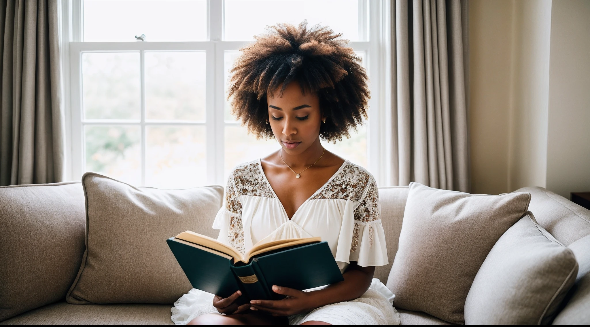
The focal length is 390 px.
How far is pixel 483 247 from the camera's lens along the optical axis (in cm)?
135

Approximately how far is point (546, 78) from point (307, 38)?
1.22 metres

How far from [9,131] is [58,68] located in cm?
43

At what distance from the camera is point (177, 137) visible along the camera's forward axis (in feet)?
7.54

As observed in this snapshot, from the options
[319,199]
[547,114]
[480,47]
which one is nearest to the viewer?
[319,199]

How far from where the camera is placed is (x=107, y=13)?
89.8 inches

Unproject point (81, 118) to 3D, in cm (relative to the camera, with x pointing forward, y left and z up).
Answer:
(229, 126, 27)

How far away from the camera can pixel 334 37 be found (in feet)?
4.66

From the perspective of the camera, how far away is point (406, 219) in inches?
64.1

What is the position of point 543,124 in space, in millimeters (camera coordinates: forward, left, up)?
(1852, -1186, 185)

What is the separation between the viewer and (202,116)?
2.29 meters

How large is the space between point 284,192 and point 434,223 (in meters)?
0.59

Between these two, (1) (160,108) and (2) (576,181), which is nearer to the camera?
(2) (576,181)

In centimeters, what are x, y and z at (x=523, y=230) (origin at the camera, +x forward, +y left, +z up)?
(126, -74, -22)

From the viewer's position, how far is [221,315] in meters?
1.17

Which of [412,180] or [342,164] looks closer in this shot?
[342,164]

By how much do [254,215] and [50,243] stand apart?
83cm

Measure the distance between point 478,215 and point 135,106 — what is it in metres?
1.90

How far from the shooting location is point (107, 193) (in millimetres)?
1654

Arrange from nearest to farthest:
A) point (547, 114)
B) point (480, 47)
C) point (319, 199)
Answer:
point (319, 199), point (547, 114), point (480, 47)

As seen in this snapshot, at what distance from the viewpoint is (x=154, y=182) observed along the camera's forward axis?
7.67 feet

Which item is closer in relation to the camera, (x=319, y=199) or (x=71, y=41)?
(x=319, y=199)

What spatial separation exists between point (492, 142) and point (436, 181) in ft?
1.45
